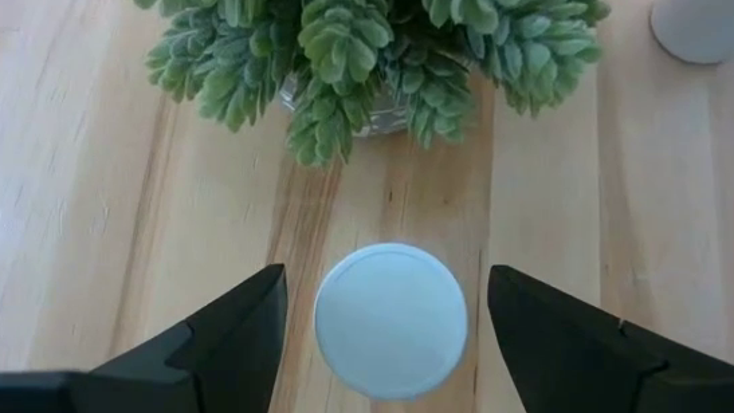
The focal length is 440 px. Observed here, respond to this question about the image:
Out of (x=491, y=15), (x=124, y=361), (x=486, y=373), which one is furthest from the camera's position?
(x=486, y=373)

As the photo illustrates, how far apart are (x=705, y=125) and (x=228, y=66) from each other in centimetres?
20.9

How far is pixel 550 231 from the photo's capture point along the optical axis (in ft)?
0.61

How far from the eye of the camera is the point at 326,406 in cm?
16.8

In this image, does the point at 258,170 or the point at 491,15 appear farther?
the point at 258,170

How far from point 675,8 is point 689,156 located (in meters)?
0.06

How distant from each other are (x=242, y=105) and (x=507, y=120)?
0.13 m

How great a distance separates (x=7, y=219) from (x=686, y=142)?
306 millimetres

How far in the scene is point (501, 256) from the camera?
0.597ft

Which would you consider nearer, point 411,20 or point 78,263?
point 411,20

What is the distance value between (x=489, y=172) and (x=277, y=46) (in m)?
0.12

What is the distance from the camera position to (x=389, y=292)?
104 mm

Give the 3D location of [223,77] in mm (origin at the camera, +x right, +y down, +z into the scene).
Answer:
(-34, -31, 102)

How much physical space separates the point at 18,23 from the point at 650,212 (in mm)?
309

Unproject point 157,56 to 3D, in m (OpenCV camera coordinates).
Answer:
(-0.057, -0.040, 0.115)

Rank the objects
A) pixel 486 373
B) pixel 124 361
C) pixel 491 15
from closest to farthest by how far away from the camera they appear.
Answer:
pixel 124 361, pixel 491 15, pixel 486 373

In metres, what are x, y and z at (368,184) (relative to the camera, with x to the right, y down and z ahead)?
(0.000, -0.010, 0.188)

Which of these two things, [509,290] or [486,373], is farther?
[486,373]

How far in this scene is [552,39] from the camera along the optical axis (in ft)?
0.30

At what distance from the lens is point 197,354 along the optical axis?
61mm

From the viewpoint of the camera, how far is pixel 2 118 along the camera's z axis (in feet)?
0.64

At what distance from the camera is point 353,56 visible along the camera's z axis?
89mm

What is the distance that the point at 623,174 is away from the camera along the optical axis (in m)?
0.19
